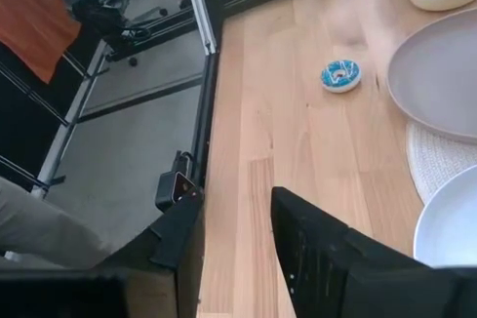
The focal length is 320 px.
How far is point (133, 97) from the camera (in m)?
2.290
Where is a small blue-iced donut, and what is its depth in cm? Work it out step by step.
Pixel: (341, 74)
Endpoints: (321, 76), (360, 76)
Span in the image = 360 − 321 = 39 px
Real span ≈ 4.8 cm
Distance from the camera = focal length × real span ÷ span in the image = 320 × 4.8 ÷ 39 = 39.4 cm
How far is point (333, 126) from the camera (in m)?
0.388
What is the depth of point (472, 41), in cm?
36.2
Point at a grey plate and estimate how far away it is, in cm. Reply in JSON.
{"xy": [450, 92], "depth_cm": 34.1}
